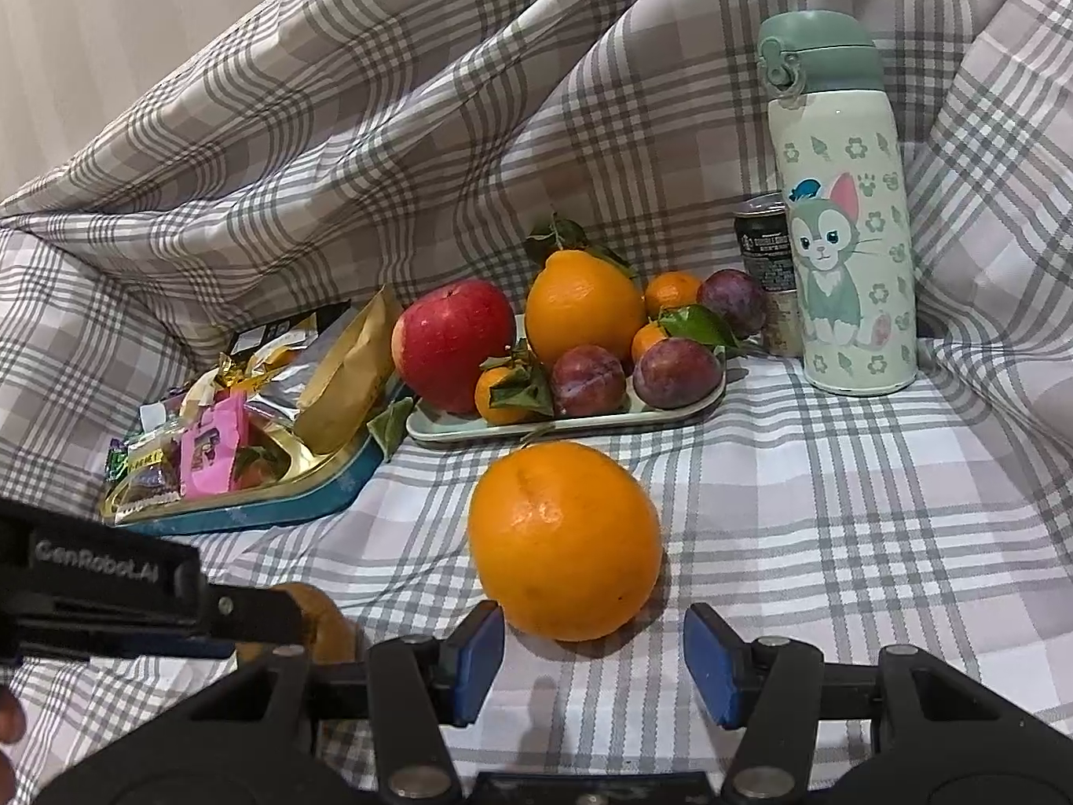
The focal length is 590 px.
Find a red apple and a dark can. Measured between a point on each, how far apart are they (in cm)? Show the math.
Red apple: pixel (448, 340), depth: about 31.3 cm
Dark can: pixel (770, 270), depth: about 31.2 cm
Offset across the image: about 18.6 cm
Depth offset = 31.3 - 31.2 = 0.1 cm
Straight-line distance = sqrt(offset across the image^2 + depth offset^2) = sqrt(18.6^2 + 0.1^2) = 18.6 cm
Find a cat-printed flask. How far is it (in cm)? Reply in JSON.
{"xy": [848, 215], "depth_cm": 23.3}
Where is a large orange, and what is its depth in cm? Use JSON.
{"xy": [565, 541], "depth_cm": 17.9}
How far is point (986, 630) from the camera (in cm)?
16.7
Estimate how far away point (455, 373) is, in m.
0.32
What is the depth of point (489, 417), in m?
0.31
